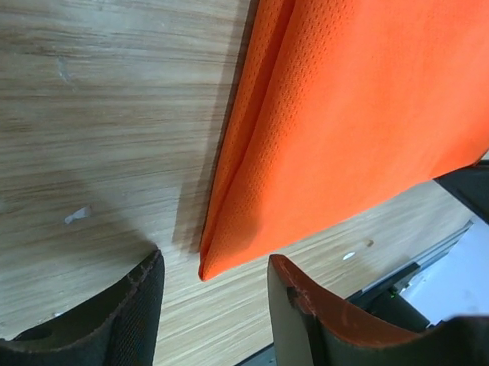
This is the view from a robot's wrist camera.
jaw tip to the orange t-shirt at pixel (383, 78) distance = 9.3 cm
